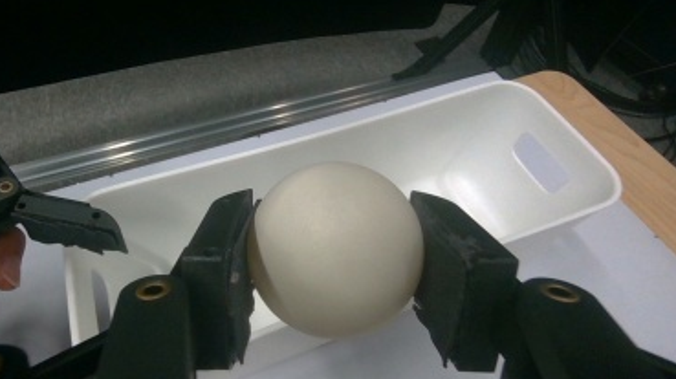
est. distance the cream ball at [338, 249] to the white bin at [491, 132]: 24cm.
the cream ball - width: 4cm.
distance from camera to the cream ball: 8cm.
